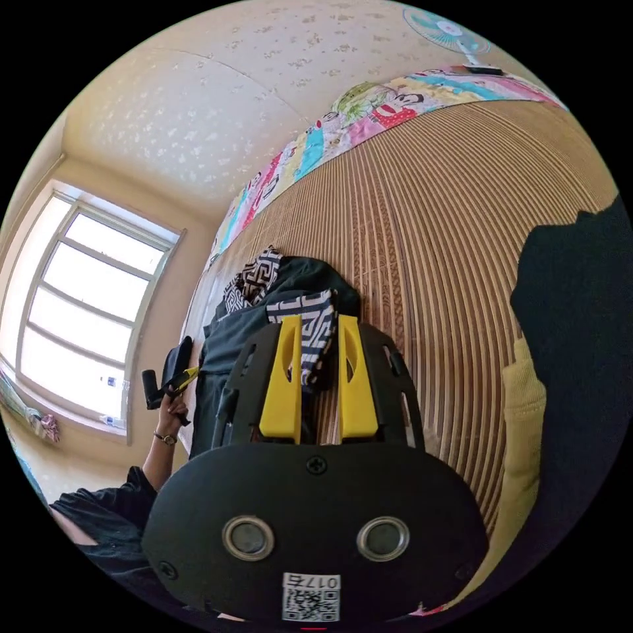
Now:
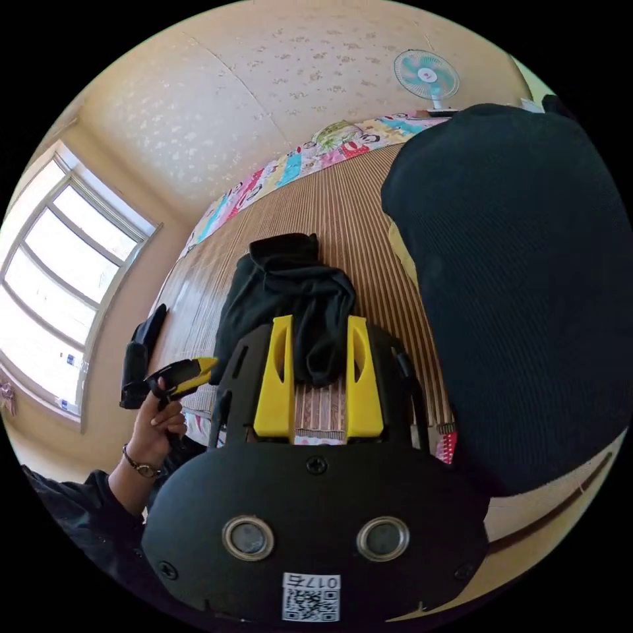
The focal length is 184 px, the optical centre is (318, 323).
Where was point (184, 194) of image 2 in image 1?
[202, 195]
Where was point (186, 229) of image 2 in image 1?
[211, 230]
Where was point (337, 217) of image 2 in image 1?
[394, 254]
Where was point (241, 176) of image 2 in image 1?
[259, 165]
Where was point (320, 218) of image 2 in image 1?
[361, 249]
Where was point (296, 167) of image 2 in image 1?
[318, 146]
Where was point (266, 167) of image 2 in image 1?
[284, 151]
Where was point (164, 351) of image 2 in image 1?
[192, 394]
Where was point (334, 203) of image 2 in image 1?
[383, 214]
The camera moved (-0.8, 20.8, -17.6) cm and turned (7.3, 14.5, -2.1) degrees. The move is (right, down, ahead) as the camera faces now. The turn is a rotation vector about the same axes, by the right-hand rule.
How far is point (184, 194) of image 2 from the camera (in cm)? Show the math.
Same point in image 1: (202, 195)
Lens distortion: too large to triangulate
Estimated depth ≈ 132.9 cm
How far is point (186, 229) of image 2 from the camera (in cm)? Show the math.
Same point in image 1: (211, 230)
Lens distortion: too large to triangulate
Estimated depth ≈ 158.7 cm
